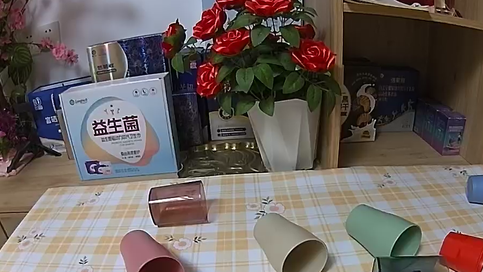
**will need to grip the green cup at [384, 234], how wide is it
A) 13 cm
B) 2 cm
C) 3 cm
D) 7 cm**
D

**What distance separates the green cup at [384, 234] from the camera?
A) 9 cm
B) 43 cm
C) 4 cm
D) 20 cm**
B

